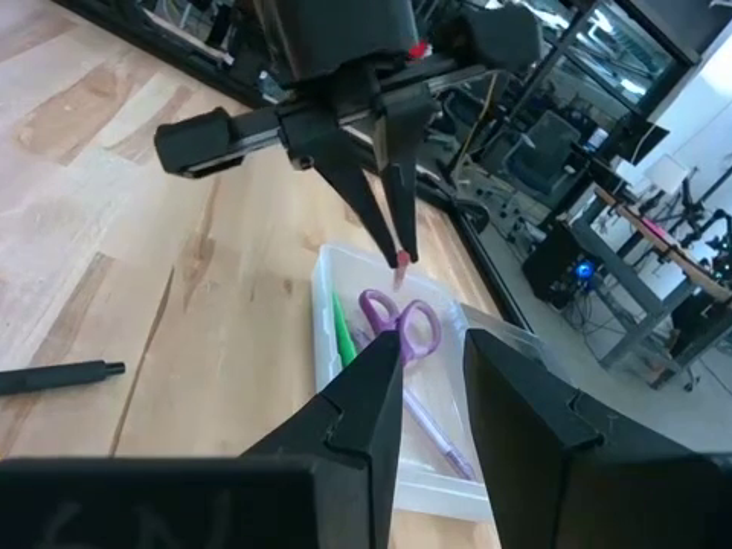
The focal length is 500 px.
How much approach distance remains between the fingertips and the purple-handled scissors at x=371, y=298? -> 28.6 centimetres
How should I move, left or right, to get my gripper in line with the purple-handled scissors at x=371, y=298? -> Left
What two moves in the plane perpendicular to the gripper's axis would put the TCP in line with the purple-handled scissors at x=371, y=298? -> Left 3.2 centimetres and down 10.9 centimetres
